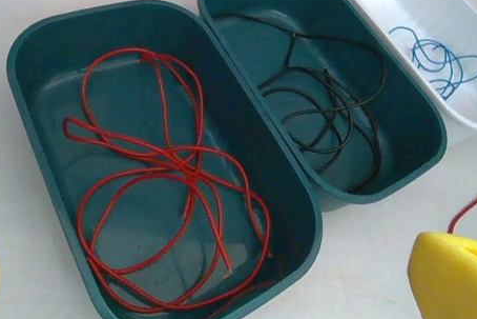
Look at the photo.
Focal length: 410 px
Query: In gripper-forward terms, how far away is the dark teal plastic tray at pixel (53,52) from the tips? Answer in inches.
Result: I'd say 9.6 inches.
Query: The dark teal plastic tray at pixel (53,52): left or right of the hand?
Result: Left, no doubt.
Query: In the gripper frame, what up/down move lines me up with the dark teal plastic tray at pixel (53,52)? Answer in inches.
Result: It's 1.4 inches down in the gripper's frame.
